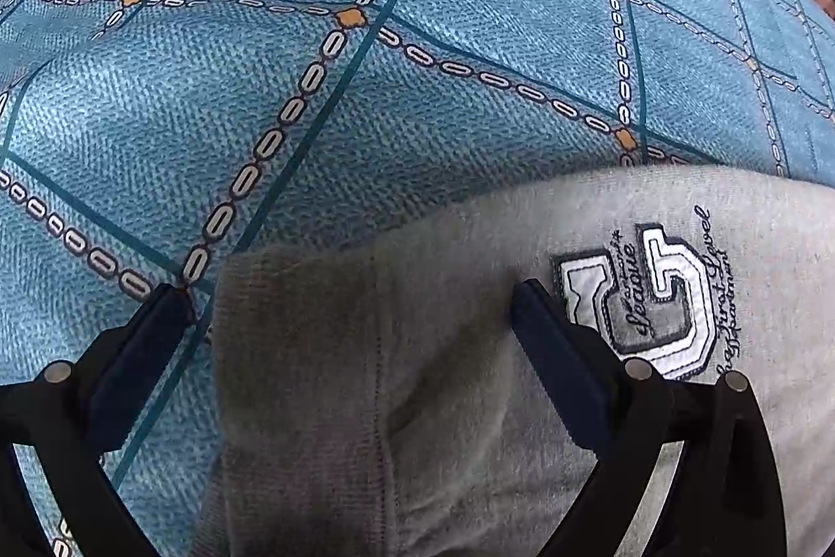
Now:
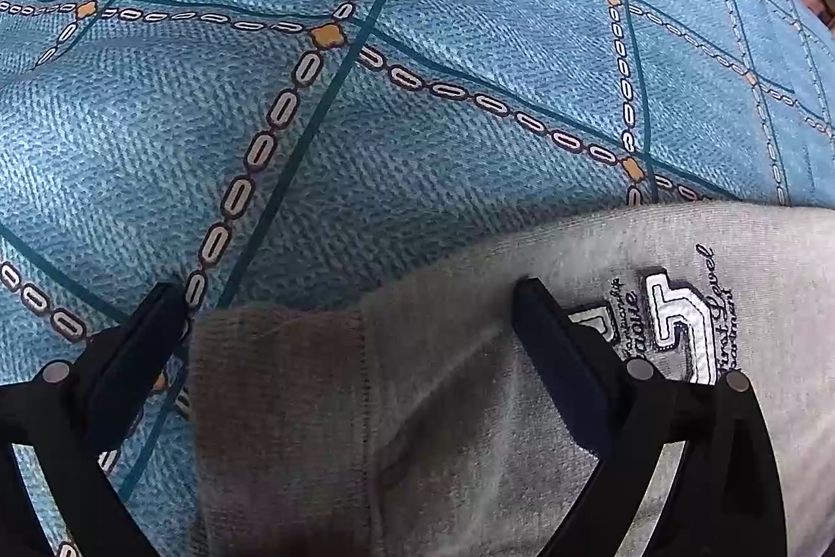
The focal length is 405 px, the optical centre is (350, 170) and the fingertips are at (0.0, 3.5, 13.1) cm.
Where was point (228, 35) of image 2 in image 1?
[264, 15]
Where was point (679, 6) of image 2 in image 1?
out of view
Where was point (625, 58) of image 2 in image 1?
[624, 43]
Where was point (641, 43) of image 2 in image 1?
[640, 29]
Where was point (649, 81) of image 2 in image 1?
[646, 63]
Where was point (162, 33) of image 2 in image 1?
[205, 13]
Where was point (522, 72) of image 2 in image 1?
[523, 53]
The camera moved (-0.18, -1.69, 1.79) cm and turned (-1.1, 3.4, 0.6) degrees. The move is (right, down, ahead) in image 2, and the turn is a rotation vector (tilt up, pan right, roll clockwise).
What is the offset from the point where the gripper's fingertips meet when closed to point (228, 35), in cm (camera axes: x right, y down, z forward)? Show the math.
In image 1: (264, 15)
Lens distortion: small
With the camera's turn undone = (264, 15) rotated by (1.1, -3.4, -0.6) degrees = (236, 5)
Shift in y = 5 − 35 = -30 px
Pixels from centre = 5 − 170 = -165 px
Depth = (focal length × move down − pixels from centre × move ahead) / shift = (405 × (-1.69) − (-165) × 1.79) / (-30) = (-684.45 − (-295.35)) / (-30) = -389.1 / (-30) = 13.0 cm
Right of the camera ≈ -4.2 cm
Down from the camera ≈ -4.7 cm
Offset = (right, down, depth) − fingertips = (-4.2, -4.7, 13.0) − (0.0, 3.5, 13.1) = (-4.2, -8.2, -0.1) cm
Between the fingers? no
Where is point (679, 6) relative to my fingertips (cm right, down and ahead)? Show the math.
In image 1: out of view, so can't triangulate
Depth by eye ≈ 18.5 cm
Right of the camera ≈ 21.9 cm
Down from the camera ≈ -10.9 cm
Offset = (right, down, depth) − fingertips = (21.9, -10.9, 18.5) − (0.0, 3.5, 13.1) = (21.9, -14.4, 5.4) cm
Between the fingers? no
